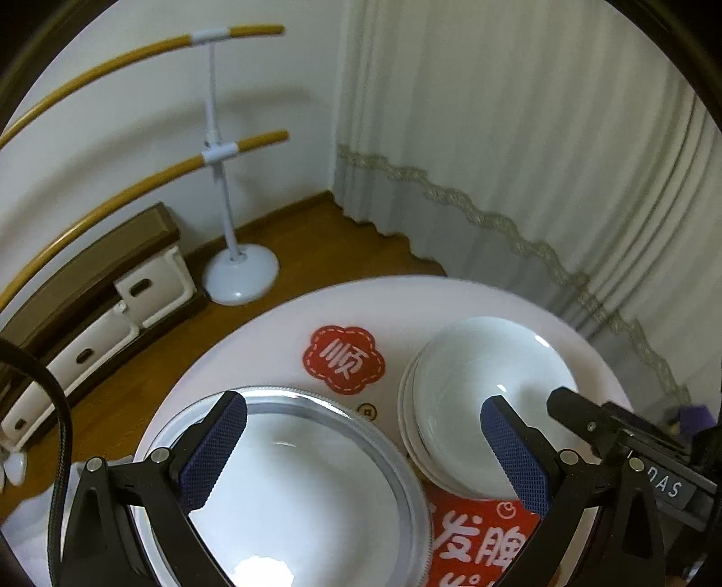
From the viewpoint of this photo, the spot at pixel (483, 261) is 1.16 m away.
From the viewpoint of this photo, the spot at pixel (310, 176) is 1.55 m away.
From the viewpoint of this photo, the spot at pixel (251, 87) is 0.92 m away.
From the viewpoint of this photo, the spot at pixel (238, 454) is 0.18 m away.
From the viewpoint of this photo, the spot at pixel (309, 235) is 1.51 m away.
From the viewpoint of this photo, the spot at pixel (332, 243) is 1.49 m away.
